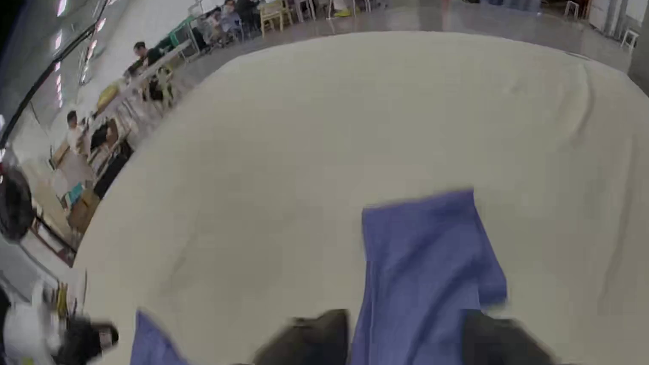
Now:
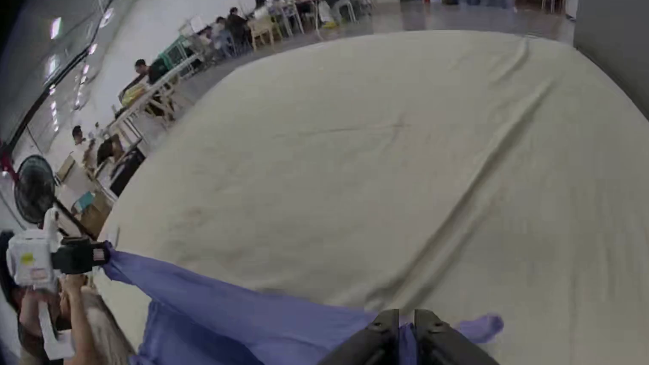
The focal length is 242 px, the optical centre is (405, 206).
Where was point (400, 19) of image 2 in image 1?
[417, 14]
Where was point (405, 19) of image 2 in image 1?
[422, 14]
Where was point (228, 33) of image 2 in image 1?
[236, 16]
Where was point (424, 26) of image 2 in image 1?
[442, 24]
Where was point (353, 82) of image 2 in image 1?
[359, 112]
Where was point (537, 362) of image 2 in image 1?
out of view
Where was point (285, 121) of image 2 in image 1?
[252, 177]
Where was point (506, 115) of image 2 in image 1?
[598, 222]
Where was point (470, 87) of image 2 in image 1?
[542, 151]
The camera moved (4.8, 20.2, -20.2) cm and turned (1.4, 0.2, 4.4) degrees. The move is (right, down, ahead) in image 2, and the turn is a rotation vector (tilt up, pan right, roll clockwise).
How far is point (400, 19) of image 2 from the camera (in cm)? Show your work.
In image 1: (417, 14)
Lens distortion: too large to triangulate
Depth by eye ≈ 355.4 cm
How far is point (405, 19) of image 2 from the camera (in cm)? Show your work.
In image 1: (422, 14)
Lens distortion: too large to triangulate
Depth by eye ≈ 352.0 cm
